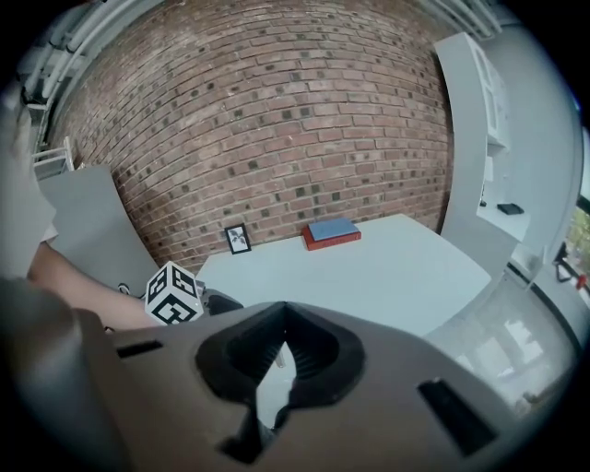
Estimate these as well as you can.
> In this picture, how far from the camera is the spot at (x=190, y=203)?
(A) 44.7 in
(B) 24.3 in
B
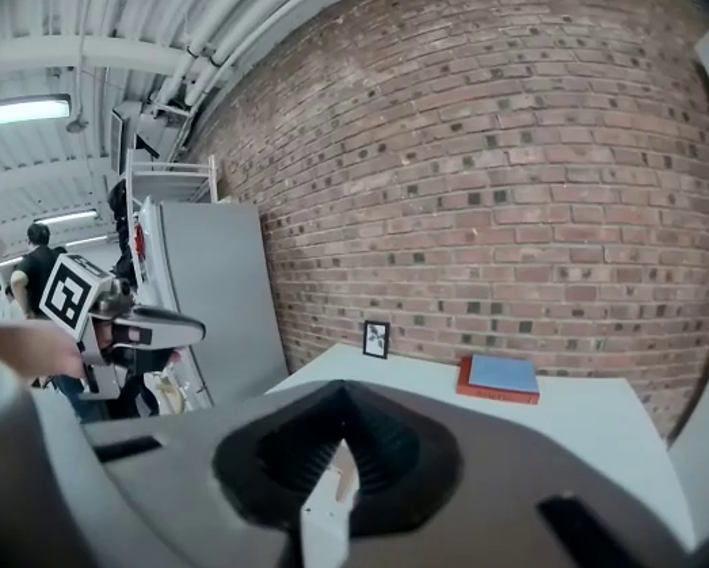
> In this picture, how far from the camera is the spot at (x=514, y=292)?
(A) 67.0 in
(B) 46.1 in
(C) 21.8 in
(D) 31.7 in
C
